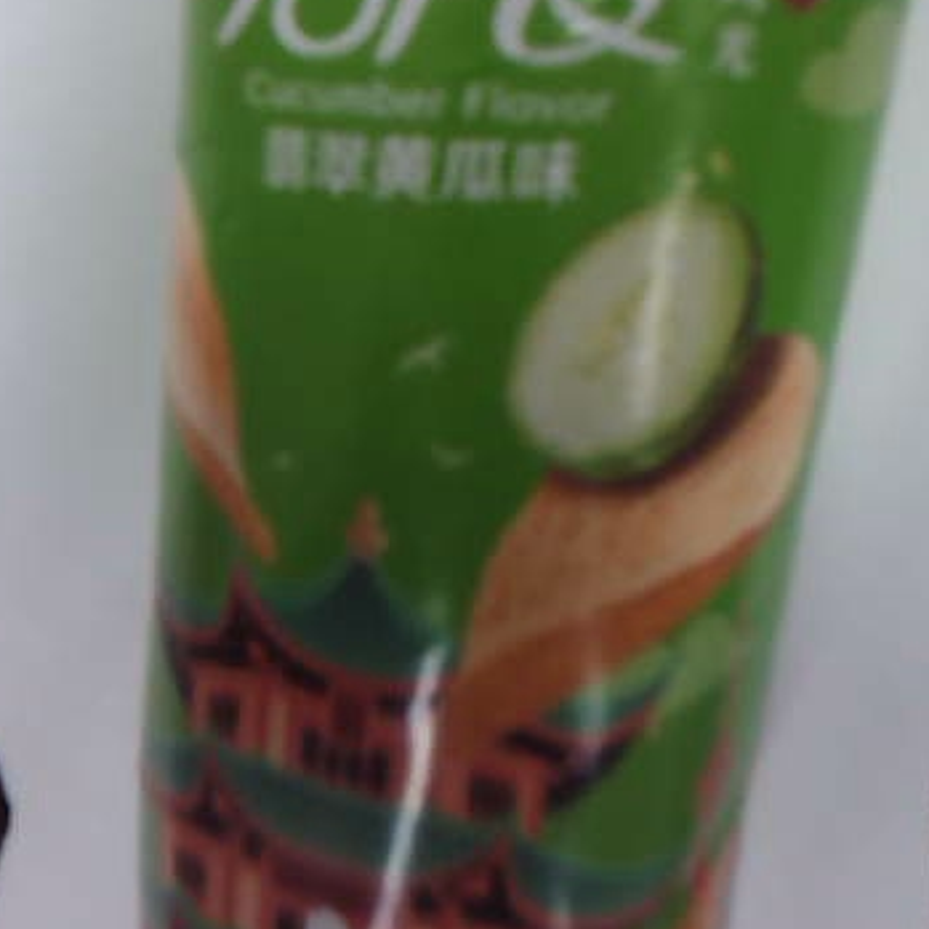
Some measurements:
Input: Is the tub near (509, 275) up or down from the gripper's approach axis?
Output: up
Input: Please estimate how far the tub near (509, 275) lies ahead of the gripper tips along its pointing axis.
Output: 0.7 in
